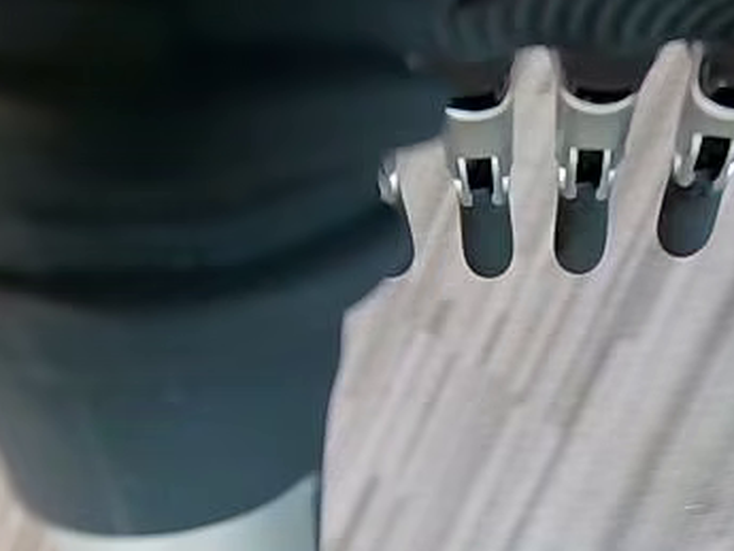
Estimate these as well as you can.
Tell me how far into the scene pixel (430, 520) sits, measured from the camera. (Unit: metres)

0.877

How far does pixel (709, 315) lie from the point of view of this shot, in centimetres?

67.5

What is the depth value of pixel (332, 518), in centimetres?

103.7

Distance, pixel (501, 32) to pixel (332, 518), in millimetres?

1049

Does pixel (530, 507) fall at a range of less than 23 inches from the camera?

no

